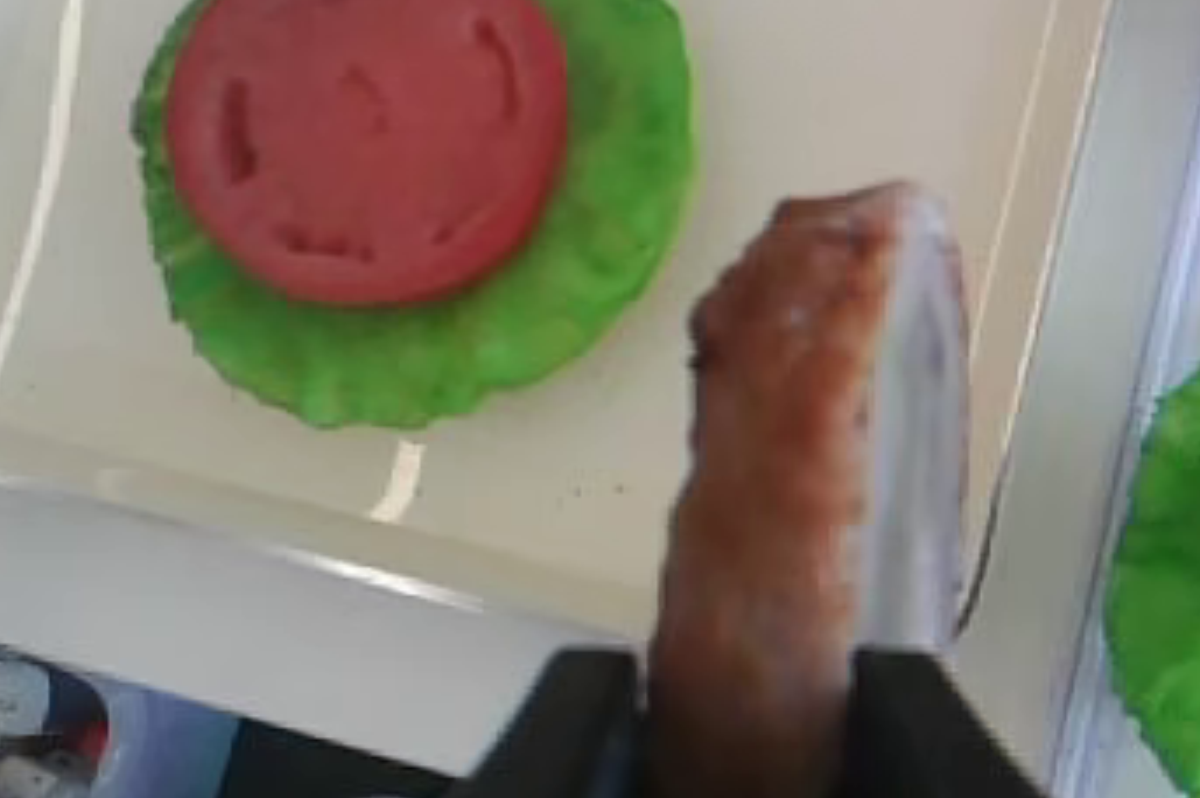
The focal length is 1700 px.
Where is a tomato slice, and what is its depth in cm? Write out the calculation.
Position in the image: (365, 92)
Edges: (166, 113), (565, 113)
Size in the image = 565 - 166 = 399 px
Actual size ≈ 8.4 cm
Distance from the camera = focal length × actual size / size in the image = 1700 × 8.4 / 399 = 35.8 cm
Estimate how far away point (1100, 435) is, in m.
0.347
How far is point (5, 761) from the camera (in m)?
1.066
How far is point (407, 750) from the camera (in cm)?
36.9
